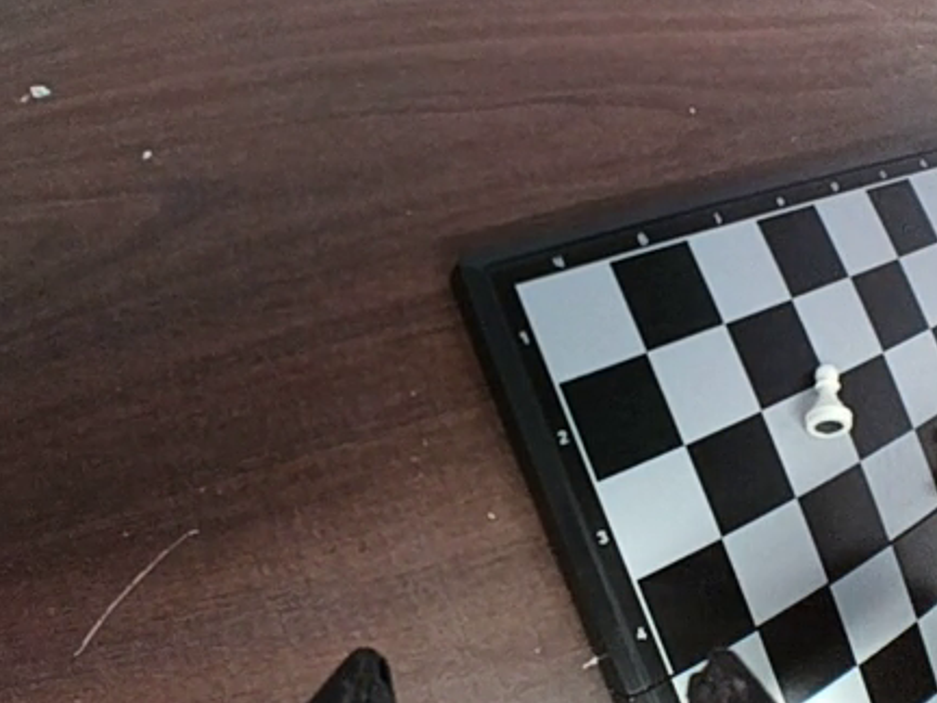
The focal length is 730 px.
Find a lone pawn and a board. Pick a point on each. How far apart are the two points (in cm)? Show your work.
Lone pawn: at (825, 404), depth ~ 22.8 cm
Board: at (690, 417), depth ~ 22.5 cm
Gap in the image plane ~ 4.7 cm
Depth gap = 22.8 - 22.5 = 0.3 cm
Total distance = sqrt(gap in the image plane**2 + depth gap**2) = sqrt(4.7**2 + 0.3**2) = 4.7 cm
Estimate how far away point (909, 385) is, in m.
0.254
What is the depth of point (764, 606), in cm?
21.1
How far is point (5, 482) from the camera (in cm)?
17.6
